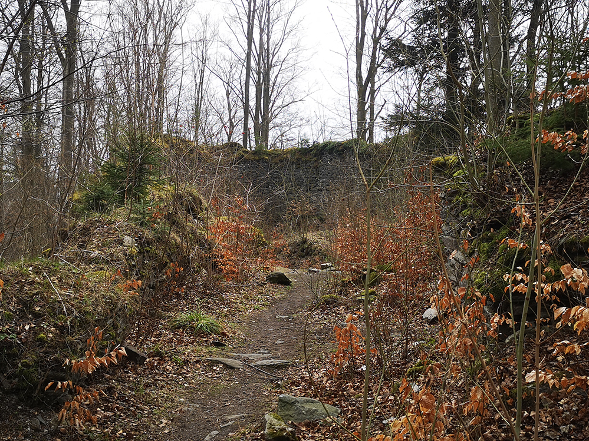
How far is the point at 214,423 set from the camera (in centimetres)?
451

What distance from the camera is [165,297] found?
294 inches

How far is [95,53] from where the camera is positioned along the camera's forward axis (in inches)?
162

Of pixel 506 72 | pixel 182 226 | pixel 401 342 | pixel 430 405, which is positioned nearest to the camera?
pixel 430 405

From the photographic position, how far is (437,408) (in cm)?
215

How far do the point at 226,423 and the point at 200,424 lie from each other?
27 cm

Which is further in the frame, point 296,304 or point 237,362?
point 296,304

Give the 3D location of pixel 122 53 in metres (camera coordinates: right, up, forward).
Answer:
(-2.88, 2.83, 7.74)

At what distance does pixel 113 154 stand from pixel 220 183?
233cm

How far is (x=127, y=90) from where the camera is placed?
793 centimetres

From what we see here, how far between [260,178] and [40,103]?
14811 millimetres

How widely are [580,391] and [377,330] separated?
204 cm

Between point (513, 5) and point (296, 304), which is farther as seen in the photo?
point (296, 304)

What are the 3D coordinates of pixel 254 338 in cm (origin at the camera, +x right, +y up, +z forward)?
(-60, -184, 698)

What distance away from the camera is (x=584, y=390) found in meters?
2.63

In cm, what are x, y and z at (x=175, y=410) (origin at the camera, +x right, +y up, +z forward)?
(-123, -199, 477)

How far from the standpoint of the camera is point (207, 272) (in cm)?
850

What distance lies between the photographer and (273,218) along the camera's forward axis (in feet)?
57.7

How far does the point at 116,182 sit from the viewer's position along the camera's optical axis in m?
8.11

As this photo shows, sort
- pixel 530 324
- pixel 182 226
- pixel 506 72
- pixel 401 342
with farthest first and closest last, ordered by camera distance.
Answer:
pixel 182 226, pixel 506 72, pixel 401 342, pixel 530 324

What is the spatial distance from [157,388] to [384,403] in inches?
101

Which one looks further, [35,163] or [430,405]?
[35,163]

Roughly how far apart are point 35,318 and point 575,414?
178 inches
